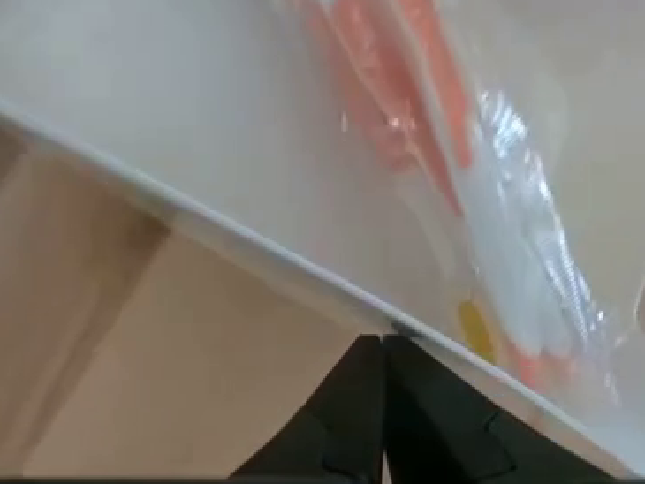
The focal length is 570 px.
Input: Distance from camera to the point at column 142, row 133: does it exceed 33 cm?
Output: No.
Input: Find the distance between the point at column 22, row 414 and the camera. Measure in cm. A rough figure will do. Leave out the unit.
Output: 16
Input: Estimate the distance between the camera and the point at column 426, row 380. Measure in cm. A rough figure will do. Leave out the unit.
Output: 8
Input: Depth to the point at column 52, row 458, please. Measure in cm. A rough figure will do. Leave out the unit.
Output: 17
Input: At what distance from the camera does the point at column 202, row 75 appear (cm)? A rough figure will do. Leave out the unit.
Output: 16
